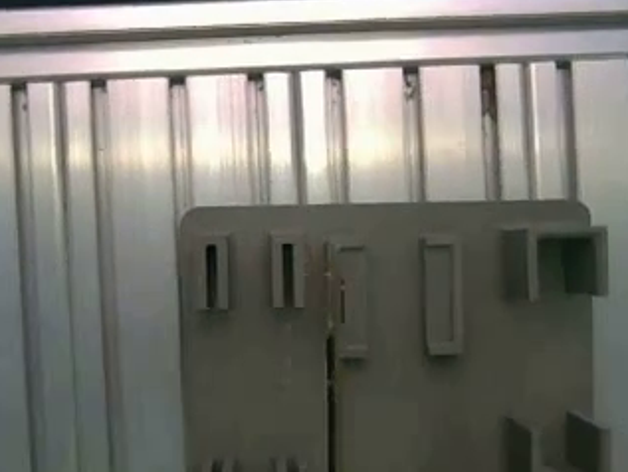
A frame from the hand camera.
Q: The surface at [218, 68] and the surface at [272, 346]: distance? (in meters)
A: 0.142
Q: The surface at [36, 106] and the surface at [373, 320]: distance? (in meters)
A: 0.201
Q: The surface at [270, 76] and the surface at [341, 340]: distance? (in meters)
A: 0.138
Q: What's the depth to the surface at [36, 106]? (in meters)
A: 0.393
Q: Checking: how far is the surface at [341, 340] from my camera right now? (in meters)
A: 0.385
